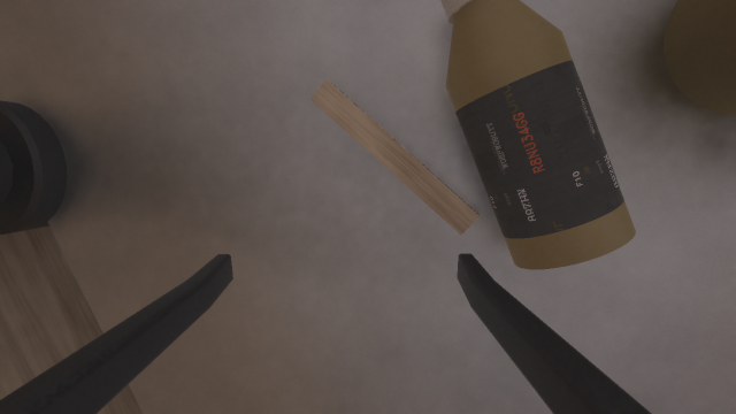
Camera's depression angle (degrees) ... 76
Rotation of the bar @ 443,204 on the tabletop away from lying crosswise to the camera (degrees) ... 41
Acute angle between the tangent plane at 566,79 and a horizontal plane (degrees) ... 40
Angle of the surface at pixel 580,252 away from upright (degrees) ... 85
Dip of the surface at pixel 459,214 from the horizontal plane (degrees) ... 0
